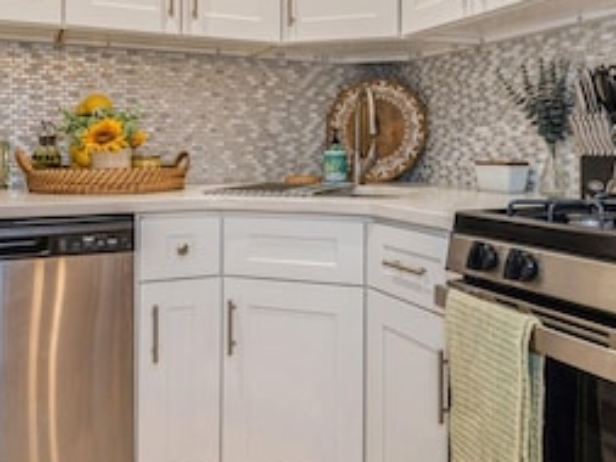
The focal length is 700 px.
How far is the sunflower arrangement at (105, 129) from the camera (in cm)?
221.1
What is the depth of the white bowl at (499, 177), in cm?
203.5
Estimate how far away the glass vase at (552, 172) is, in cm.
201.8
